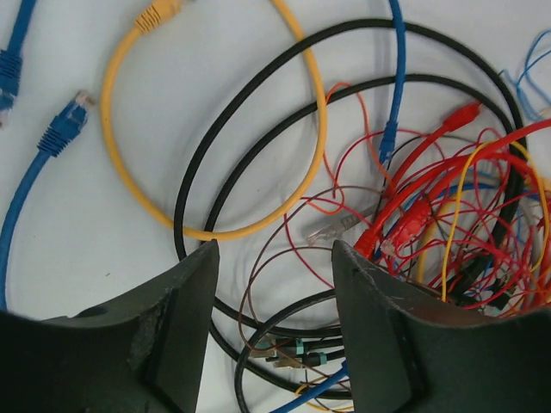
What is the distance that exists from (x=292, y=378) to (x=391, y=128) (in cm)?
21.5

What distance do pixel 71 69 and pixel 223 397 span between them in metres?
0.26

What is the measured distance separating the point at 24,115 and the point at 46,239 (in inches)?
3.03

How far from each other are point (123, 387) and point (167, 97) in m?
0.19

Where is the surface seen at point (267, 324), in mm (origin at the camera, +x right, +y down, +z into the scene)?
(-8, 83, 242)

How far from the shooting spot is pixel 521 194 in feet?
0.91

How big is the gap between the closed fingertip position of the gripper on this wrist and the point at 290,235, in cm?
10.8

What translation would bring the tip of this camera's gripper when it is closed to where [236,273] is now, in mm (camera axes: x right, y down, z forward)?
(-30, 30, 102)

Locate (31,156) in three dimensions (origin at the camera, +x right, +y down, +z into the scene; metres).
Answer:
(-0.151, -0.032, 0.204)

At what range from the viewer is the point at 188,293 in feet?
0.32

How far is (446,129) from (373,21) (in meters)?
0.10

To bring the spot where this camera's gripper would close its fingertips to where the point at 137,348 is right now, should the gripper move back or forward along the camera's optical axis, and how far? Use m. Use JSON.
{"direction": "back", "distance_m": 0.086}

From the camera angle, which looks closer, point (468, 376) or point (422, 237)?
point (468, 376)

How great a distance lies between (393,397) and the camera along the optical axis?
0.243 feet

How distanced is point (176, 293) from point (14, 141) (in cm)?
18.4

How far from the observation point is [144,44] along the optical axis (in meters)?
0.21

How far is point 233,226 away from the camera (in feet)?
0.80

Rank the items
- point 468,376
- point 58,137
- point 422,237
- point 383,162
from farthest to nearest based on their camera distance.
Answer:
point 422,237
point 383,162
point 58,137
point 468,376

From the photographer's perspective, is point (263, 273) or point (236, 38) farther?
point (263, 273)

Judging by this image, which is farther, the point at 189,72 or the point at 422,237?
the point at 422,237

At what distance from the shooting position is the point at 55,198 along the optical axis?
0.21 m

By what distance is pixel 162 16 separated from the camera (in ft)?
0.66

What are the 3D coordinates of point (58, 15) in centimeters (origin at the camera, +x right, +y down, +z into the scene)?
(-12.8, -11.3, 19.5)

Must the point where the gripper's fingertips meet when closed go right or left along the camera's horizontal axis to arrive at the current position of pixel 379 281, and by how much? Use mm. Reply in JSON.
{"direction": "right", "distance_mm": 31}

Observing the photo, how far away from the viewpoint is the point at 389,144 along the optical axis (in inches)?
9.79

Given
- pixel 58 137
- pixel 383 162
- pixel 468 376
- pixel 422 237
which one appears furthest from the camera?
pixel 422 237

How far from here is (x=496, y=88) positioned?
281mm
